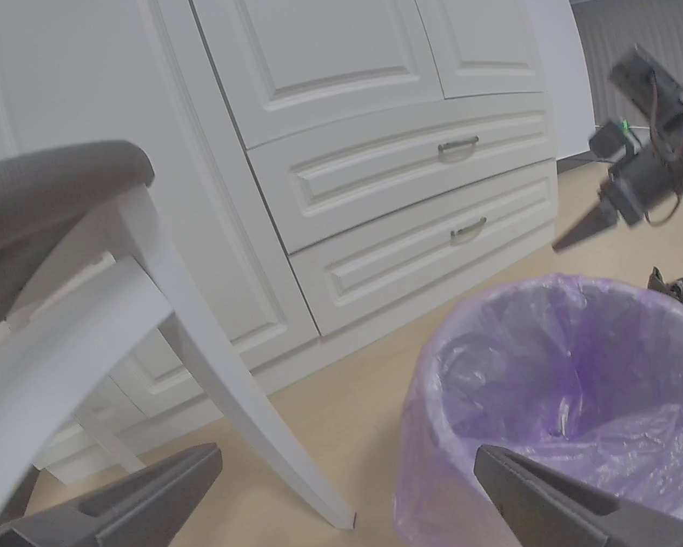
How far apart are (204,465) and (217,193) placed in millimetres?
415

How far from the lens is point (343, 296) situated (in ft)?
1.788

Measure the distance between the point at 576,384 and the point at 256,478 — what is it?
1.548ft

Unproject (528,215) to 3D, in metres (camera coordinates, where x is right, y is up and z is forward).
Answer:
(0.507, 0.171, 0.682)

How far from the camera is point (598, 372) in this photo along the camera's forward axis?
0.203 meters

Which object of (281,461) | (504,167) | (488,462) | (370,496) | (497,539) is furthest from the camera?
(504,167)

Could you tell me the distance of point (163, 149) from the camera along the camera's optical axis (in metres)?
0.364

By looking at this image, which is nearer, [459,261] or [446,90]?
[446,90]

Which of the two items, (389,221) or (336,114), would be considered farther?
(389,221)

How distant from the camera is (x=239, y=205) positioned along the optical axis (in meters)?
0.430

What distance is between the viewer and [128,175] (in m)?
0.113

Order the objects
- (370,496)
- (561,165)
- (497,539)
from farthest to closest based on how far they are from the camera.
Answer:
(561,165)
(370,496)
(497,539)

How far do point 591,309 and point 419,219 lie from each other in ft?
1.263

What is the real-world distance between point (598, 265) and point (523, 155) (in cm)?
35.4

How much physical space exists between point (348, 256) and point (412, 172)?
0.203 m

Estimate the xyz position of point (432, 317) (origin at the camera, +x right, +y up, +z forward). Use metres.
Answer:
(0.212, -0.099, 0.630)

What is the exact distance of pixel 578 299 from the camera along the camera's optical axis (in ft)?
0.706

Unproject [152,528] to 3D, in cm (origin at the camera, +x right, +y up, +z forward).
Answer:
(-4.9, -6.2, 4.4)

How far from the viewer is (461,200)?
582 millimetres

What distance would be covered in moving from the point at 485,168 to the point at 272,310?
54.7 centimetres

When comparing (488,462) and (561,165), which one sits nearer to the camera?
(488,462)

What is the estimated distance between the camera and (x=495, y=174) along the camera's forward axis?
1.953 feet

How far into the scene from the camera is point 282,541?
267 mm
